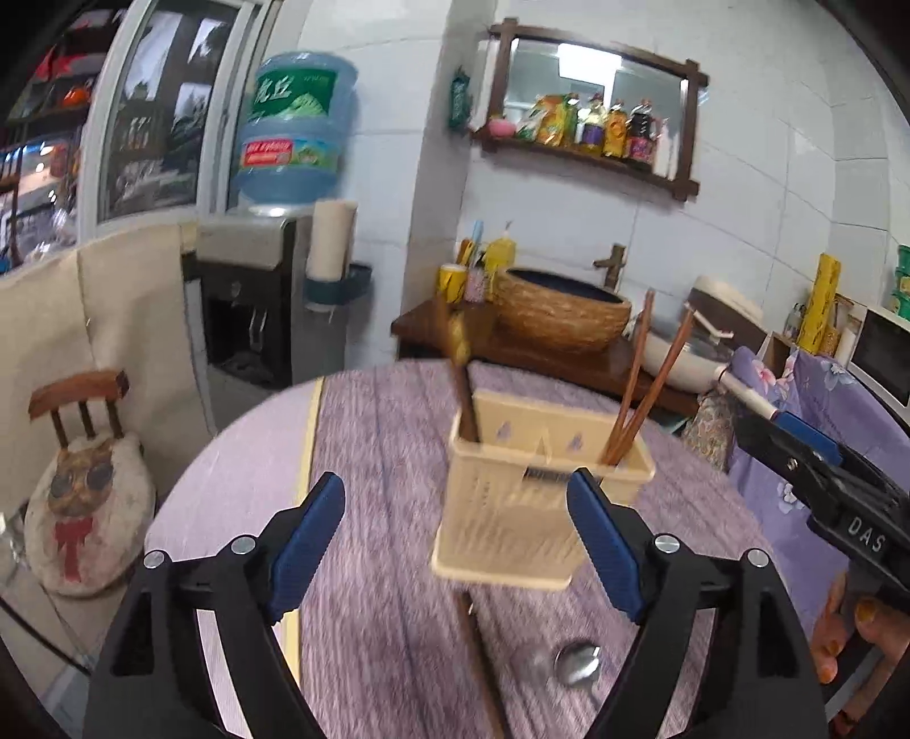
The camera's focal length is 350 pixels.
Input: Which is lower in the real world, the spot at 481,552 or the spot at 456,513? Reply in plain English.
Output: The spot at 481,552 is lower.
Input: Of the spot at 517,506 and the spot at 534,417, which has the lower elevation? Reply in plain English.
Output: The spot at 517,506 is lower.
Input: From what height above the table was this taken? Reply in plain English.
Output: The camera is at 0.281 m.
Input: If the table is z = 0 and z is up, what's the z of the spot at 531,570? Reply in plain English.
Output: It's 0.026 m up.
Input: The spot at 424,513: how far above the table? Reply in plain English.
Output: It's 0.000 m up.
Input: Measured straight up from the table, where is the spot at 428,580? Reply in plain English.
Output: It's 0.000 m up.
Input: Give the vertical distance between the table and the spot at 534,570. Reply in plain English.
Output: It's 0.027 m up.
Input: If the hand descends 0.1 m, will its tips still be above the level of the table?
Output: Yes.
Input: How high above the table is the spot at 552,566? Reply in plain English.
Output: It's 0.034 m up.
